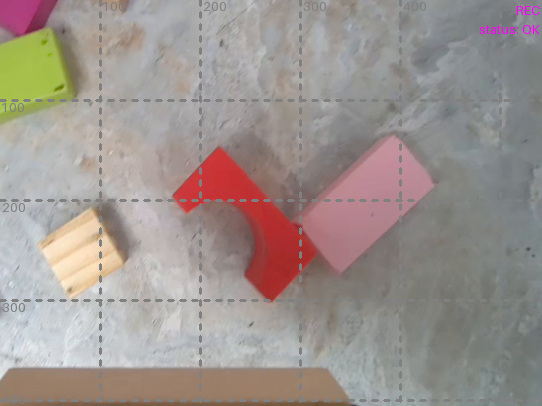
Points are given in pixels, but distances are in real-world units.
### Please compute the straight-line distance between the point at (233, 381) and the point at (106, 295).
Somewhere around 12.4 cm.

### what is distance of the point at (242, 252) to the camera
I'd estimate 21.0 cm.

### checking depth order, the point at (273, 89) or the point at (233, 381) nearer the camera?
Looks like the point at (233, 381).

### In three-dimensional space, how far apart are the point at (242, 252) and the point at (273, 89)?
Close to 7.8 cm.

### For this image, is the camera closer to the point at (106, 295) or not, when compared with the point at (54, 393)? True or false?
false

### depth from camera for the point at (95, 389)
That's 8.4 cm.

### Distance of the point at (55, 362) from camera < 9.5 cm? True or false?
false

